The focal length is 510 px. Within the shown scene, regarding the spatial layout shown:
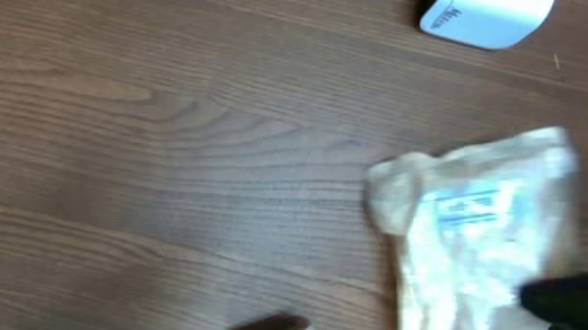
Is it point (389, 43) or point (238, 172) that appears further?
point (389, 43)

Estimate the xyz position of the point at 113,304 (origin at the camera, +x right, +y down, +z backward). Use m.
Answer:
(-0.147, 0.114, -0.398)

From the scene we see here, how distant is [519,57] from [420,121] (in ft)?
0.385

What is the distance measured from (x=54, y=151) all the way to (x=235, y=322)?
0.208 m

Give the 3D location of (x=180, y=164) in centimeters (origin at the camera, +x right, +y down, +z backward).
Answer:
(-9.7, -0.1, -42.5)

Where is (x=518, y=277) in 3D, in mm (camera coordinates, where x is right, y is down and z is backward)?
(166, 85, -411)

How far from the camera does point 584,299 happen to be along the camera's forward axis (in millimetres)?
369

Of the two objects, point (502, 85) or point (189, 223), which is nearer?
point (189, 223)

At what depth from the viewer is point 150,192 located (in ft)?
1.365

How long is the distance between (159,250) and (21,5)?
0.241 m

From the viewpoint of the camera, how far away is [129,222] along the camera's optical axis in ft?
1.342

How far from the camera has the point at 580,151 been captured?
51.4 centimetres

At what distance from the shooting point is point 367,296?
44.9 cm

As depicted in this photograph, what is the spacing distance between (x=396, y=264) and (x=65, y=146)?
301 mm

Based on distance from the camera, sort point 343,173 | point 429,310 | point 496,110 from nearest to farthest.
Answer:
point 429,310 < point 343,173 < point 496,110

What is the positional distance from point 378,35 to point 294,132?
0.120 metres

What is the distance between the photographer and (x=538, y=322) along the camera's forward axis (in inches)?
15.64

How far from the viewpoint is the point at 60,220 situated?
0.396 meters

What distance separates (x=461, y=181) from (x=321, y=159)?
11.5cm

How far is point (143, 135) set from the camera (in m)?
0.420

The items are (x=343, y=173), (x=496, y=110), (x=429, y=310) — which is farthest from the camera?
(x=496, y=110)

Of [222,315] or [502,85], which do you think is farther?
[502,85]

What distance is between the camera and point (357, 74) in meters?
0.472
